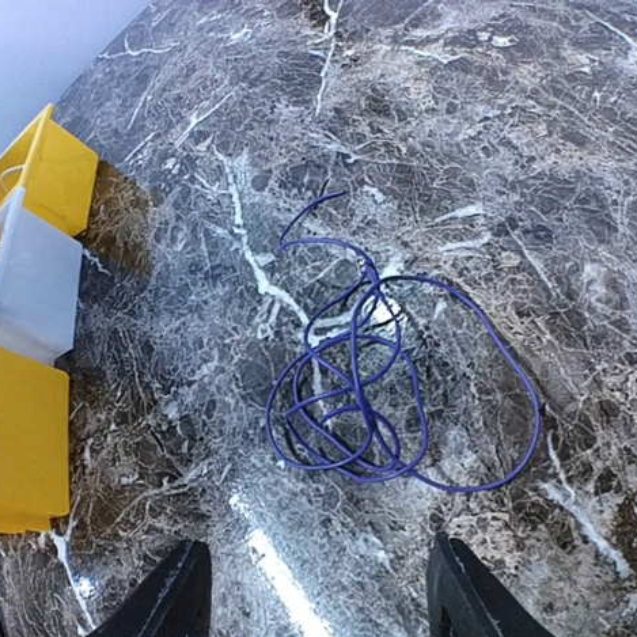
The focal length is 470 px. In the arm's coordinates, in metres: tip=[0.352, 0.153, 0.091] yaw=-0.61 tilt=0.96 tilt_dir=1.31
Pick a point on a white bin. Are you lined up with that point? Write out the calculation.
White bin: at (29, 308)
Going straight down, the gripper lands at: (414, 546)
Error right in the picture ≈ -0.244 m
Error up in the picture ≈ 0.137 m
Picture right, in the arm's axes = (cos(yaw), sin(yaw)) = (cos(-0.61), sin(-0.61)) = (0.820, -0.573)
Picture up, in the arm's axes = (-sin(yaw), cos(yaw)) = (0.573, 0.820)
Move = error right * picture right + error up * picture up = -0.244 * (0.820, -0.573) + 0.137 * (0.573, 0.820) = (-0.122, 0.252) m
Goal = tip + move = (0.352, 0.153) + (-0.122, 0.252) = (0.230, 0.405) m
Length of the move = sqrt((-0.122)^2 + 0.252^2) = 0.280 m
Lined up (within 0.02 m)? 0.280 >= 0.02, so no
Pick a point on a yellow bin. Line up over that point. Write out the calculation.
Yellow bin: at (48, 162)
Going straight down, the gripper lands at: (414, 546)
Error right in the picture ≈ -0.274 m
Error up in the picture ≈ 0.280 m
Picture right, in the arm's axes = (cos(yaw), sin(yaw)) = (cos(-0.61), sin(-0.61)) = (0.820, -0.573)
Picture up, in the arm's axes = (-sin(yaw), cos(yaw)) = (0.573, 0.820)
Move = error right * picture right + error up * picture up = -0.274 * (0.820, -0.573) + 0.280 * (0.573, 0.820) = (-0.064, 0.387) m
Goal = tip + move = (0.352, 0.153) + (-0.064, 0.387) = (0.288, 0.540) m
Length of the move = sqrt((-0.064)^2 + 0.387^2) = 0.392 m
Lined up already (within 0.02 m)? 0.392 >= 0.02, so no
